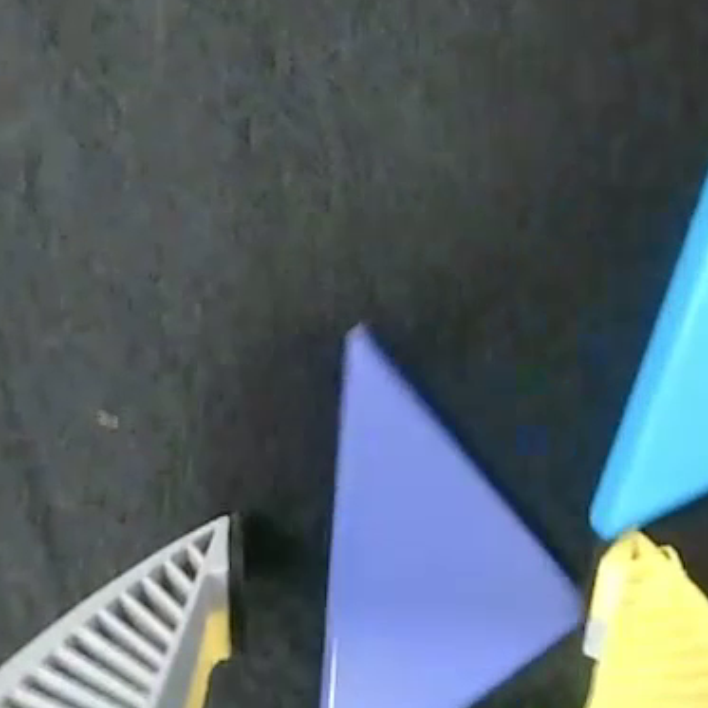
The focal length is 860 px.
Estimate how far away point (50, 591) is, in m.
0.131
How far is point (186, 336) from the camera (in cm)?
12.1
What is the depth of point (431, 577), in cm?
12.6
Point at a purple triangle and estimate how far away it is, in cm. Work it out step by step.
Location: (448, 596)
Edge pixels: (331, 569), (570, 585)
Size in pixels = √((570 − 331)² + (585 − 569)²) = 240 px
Real size ≈ 3.5 cm
Distance = focal length × real size ÷ size in pixels = 860 × 3.5 ÷ 240 = 12.5 cm
